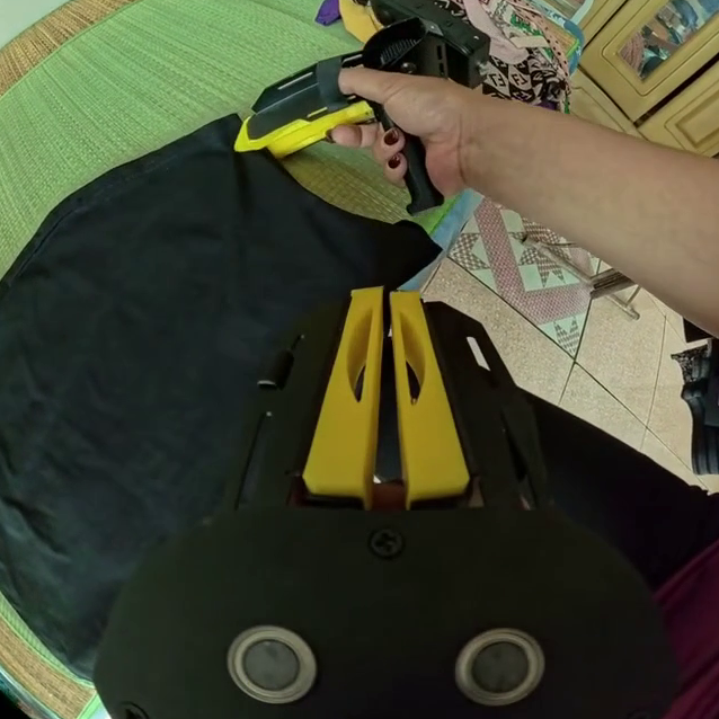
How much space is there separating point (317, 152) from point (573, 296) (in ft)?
4.490

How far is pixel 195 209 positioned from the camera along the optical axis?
27.5 cm

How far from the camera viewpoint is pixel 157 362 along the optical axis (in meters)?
0.274

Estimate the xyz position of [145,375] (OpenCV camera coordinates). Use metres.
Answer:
(-0.205, 0.023, 0.271)

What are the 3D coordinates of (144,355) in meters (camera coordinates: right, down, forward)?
(-0.209, 0.004, 0.273)

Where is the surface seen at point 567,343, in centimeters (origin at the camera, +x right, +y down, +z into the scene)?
(91.3, -4.3, 121.5)

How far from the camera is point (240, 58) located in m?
0.327

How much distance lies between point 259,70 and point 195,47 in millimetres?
143

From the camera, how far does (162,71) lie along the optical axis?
30.2cm

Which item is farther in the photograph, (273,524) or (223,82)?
(223,82)

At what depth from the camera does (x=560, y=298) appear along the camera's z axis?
121.3 cm

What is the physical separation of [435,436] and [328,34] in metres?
0.636

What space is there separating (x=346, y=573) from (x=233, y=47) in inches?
24.64

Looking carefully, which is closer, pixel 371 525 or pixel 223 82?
pixel 371 525

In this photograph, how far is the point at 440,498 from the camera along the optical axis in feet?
0.218

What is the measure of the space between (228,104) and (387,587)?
50.7cm

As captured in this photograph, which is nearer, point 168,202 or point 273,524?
point 273,524

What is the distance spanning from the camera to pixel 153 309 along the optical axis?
27.2 centimetres

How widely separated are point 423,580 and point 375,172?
1.306 ft

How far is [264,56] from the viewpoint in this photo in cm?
33.4

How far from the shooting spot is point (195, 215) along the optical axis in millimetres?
274
